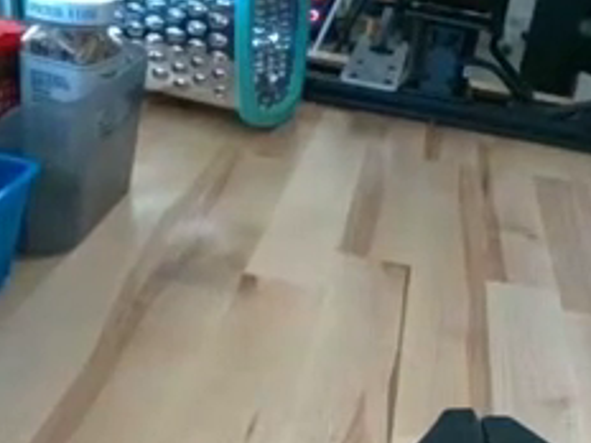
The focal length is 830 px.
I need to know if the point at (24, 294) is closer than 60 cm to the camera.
Yes.
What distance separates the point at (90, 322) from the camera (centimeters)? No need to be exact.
Approximately 30 cm.
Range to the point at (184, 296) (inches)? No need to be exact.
Approximately 13 in.
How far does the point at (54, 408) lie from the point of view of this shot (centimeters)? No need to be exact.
Approximately 27 cm.
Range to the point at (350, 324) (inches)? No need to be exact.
Approximately 12 in.
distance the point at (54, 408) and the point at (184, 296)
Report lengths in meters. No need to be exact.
Approximately 0.07 m.
